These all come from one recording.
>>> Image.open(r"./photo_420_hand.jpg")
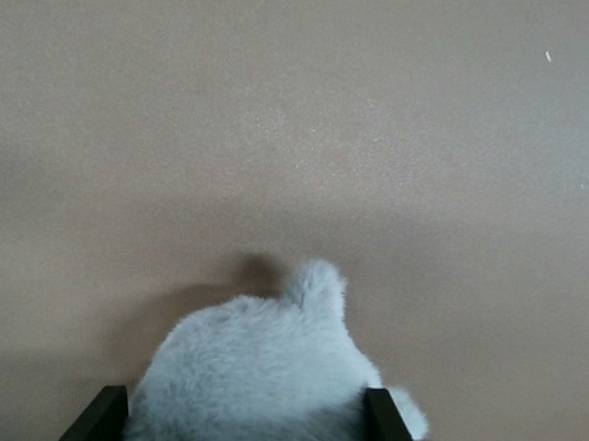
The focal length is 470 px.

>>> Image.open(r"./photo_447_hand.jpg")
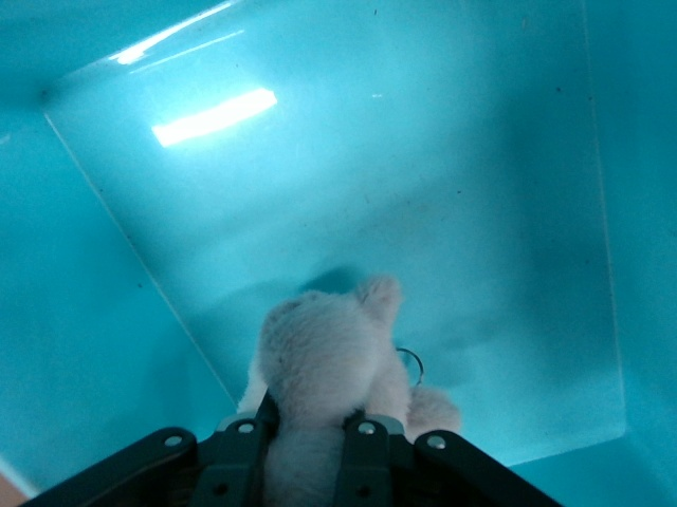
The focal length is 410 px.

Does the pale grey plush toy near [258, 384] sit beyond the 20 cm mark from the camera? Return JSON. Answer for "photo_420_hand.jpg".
{"estimate": false}
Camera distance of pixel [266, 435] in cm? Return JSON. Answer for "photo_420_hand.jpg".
{"estimate_cm": 12.6}
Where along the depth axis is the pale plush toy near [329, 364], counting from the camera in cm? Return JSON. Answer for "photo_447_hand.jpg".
{"estimate_cm": 13.7}
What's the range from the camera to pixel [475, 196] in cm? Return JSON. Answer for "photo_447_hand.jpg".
{"estimate_cm": 19.1}
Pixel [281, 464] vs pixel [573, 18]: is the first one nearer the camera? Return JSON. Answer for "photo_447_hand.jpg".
{"estimate": true}
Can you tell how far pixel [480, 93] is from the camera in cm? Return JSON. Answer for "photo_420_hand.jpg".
{"estimate_cm": 21.0}
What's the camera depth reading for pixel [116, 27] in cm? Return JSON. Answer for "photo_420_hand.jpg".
{"estimate_cm": 15.4}
